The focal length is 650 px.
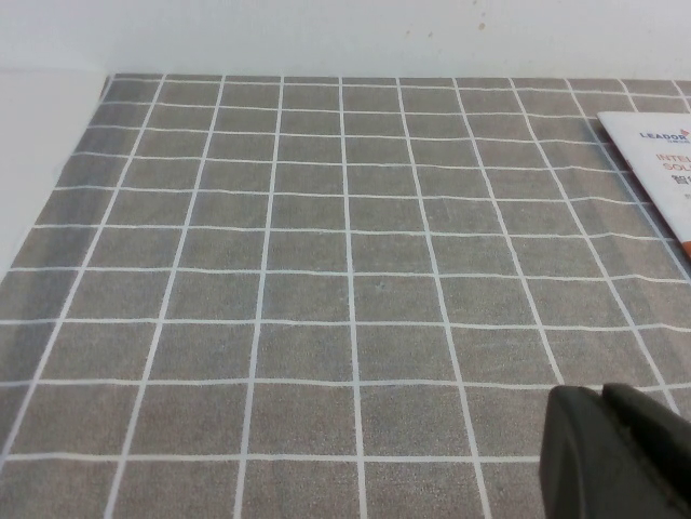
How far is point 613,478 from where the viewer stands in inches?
3.17

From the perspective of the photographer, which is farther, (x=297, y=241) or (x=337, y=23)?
(x=337, y=23)

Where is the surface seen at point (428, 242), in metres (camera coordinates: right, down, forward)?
(0.055, -0.016, 0.415)

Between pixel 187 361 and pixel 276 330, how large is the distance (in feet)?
0.160

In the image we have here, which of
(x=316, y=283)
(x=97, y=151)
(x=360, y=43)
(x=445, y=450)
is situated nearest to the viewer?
(x=445, y=450)

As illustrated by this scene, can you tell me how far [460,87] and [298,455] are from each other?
1.386ft

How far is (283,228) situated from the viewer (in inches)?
16.50

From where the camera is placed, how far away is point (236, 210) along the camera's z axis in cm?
43.3

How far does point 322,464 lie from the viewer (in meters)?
0.284

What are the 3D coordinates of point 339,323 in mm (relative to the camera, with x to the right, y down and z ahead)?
(-1, 30, 352)

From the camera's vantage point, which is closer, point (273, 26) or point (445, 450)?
point (445, 450)

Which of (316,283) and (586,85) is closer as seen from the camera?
(316,283)

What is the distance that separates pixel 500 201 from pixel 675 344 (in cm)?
15.1

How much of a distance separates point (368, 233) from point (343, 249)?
0.081ft

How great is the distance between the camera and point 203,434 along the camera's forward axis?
294 mm

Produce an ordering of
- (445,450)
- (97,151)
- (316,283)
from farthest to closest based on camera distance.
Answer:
(97,151) → (316,283) → (445,450)

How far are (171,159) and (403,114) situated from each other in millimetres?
200

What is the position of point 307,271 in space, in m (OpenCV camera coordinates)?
(-0.020, 0.002, 0.386)

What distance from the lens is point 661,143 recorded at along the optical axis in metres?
0.528

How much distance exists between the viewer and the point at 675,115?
1.866 feet

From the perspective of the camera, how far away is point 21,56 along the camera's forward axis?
22.47 inches

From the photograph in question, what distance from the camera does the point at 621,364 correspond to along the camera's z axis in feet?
1.121

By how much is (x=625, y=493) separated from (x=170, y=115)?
1.670 ft
